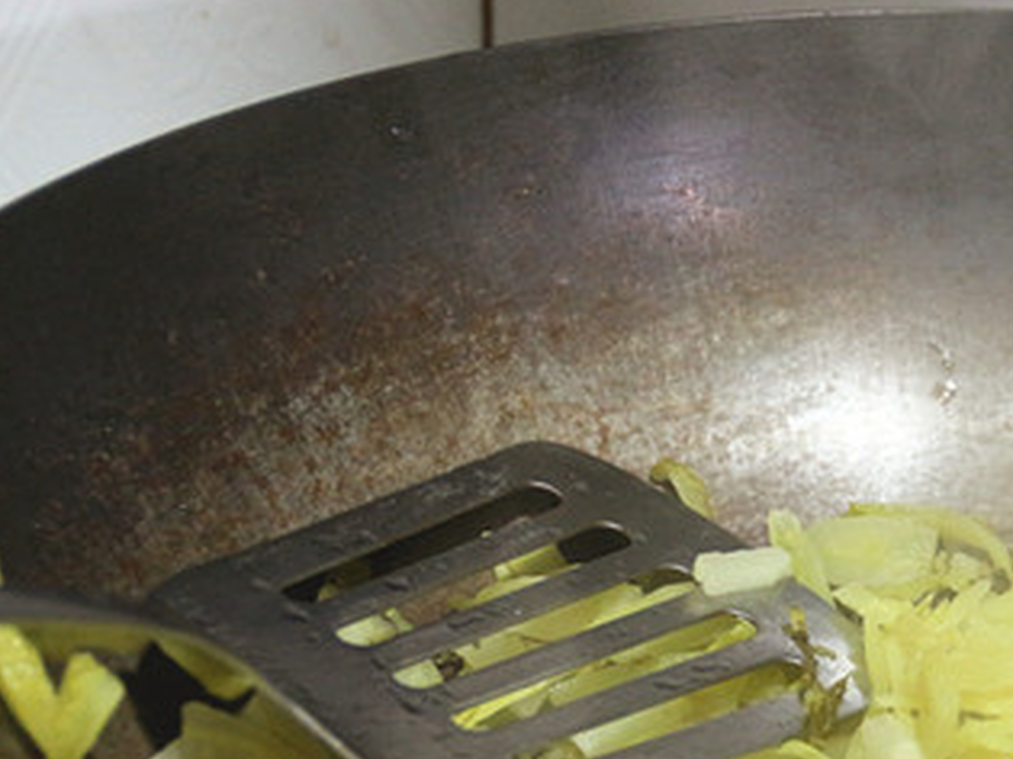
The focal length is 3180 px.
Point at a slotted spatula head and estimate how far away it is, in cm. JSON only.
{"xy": [519, 631], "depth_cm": 49.9}
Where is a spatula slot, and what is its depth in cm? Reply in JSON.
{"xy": [426, 545], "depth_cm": 50.2}
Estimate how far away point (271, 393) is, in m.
0.497
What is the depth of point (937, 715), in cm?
48.3
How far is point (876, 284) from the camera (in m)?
0.546
